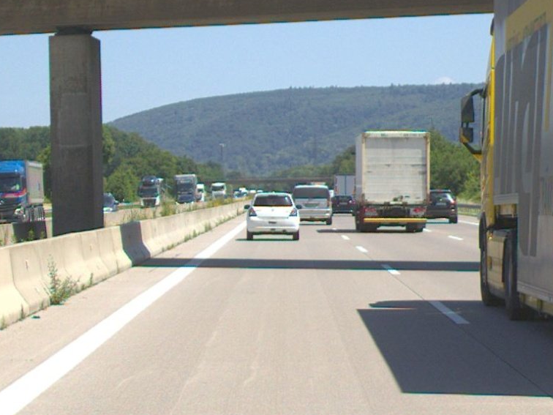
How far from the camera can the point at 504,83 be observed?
32.9 m

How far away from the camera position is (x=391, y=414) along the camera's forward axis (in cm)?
1686

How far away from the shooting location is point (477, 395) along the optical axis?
18289 millimetres

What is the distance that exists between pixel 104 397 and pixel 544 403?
316cm

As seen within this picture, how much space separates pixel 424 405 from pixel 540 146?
1084cm

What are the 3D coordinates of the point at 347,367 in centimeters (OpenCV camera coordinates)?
(60, 132, 2094)

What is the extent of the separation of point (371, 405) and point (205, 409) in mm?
1170

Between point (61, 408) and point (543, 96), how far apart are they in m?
12.0

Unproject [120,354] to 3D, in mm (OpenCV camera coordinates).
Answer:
(-1420, 1327, 22786)

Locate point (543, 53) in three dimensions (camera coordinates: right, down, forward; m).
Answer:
(2.97, -1.71, 27.96)

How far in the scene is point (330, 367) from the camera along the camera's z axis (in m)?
21.0

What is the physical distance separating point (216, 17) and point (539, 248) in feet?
87.7

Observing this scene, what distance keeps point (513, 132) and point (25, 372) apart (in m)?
13.1

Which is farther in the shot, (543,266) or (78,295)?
(78,295)

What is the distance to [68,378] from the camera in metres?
19.7

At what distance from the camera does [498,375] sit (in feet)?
66.7

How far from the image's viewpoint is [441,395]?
18.3 meters

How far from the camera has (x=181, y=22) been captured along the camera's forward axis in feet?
180

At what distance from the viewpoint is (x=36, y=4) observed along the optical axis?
53.5m
